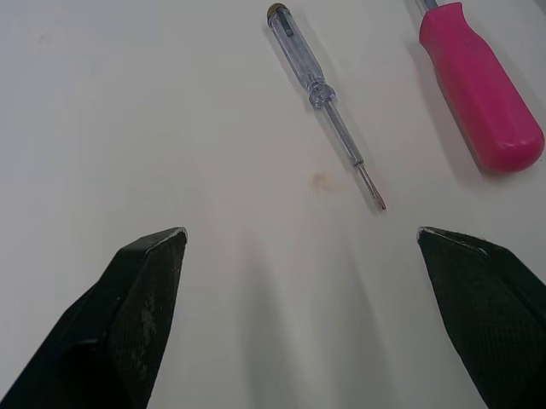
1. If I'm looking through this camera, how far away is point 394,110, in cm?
16.4 cm
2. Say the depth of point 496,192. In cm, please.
14.2 cm
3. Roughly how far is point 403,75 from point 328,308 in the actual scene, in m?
0.120 m
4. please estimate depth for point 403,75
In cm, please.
16.9 cm
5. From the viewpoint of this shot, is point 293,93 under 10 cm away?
no
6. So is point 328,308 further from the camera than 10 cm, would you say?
yes
